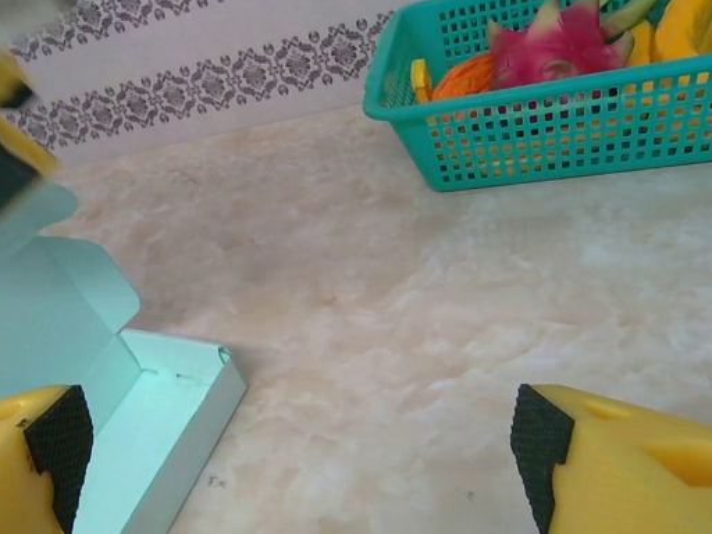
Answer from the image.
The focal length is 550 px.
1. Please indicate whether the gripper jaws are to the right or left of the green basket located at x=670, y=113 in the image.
left
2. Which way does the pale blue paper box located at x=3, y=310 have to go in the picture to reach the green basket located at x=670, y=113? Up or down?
up
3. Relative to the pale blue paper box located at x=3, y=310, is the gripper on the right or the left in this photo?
right
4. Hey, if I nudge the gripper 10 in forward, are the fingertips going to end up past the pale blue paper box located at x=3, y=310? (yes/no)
yes
